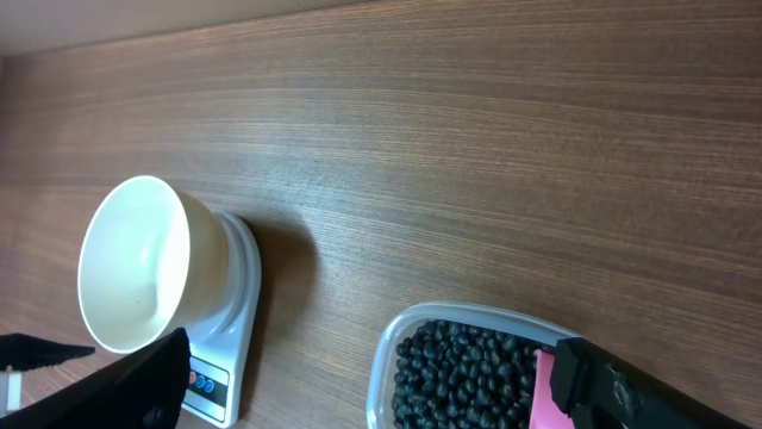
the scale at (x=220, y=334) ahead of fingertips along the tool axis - 240 mm
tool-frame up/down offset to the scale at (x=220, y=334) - Down: 210 mm
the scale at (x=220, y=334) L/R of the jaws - Left
